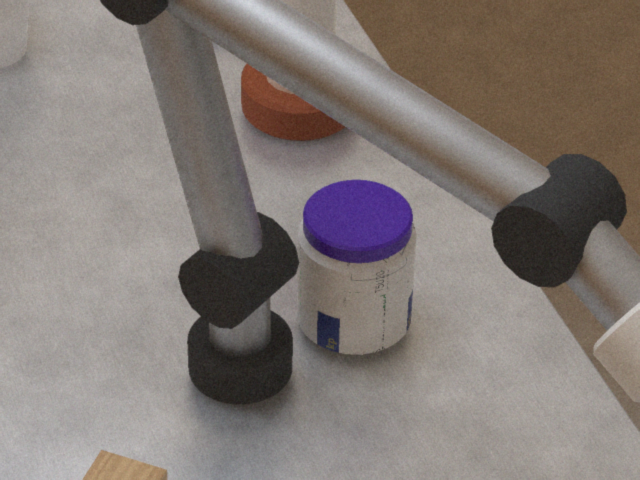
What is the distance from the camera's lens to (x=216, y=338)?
132.4 cm

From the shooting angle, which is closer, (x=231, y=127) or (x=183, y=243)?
(x=231, y=127)

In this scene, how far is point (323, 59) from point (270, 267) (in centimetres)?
19.3

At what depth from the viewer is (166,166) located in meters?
1.539

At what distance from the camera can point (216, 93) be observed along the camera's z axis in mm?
1220

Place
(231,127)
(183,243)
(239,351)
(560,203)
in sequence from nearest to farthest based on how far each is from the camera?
(560,203)
(231,127)
(239,351)
(183,243)

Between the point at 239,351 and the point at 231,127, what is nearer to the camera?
the point at 231,127

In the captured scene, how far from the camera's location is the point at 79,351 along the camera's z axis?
137.8cm

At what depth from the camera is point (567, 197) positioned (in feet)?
3.633

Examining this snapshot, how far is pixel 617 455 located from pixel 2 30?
64.3cm

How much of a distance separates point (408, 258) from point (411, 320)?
0.277ft

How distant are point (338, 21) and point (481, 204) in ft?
1.963

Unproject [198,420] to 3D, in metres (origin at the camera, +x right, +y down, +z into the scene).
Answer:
(-0.084, 0.125, 1.329)

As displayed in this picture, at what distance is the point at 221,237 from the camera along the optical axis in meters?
1.264

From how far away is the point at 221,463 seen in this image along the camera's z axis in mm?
1299

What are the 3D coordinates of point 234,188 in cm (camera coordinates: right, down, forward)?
(-5.6, -3.4, 125.0)

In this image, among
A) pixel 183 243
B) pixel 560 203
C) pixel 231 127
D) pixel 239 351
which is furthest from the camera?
pixel 183 243

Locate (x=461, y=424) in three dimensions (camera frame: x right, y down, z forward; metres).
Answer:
(0.098, 0.128, 1.330)

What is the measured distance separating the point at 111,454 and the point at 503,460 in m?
0.268

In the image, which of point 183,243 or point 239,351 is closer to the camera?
point 239,351

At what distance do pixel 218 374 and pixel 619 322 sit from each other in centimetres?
33.6

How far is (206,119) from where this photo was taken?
1220 millimetres

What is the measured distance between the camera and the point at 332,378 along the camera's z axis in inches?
53.61
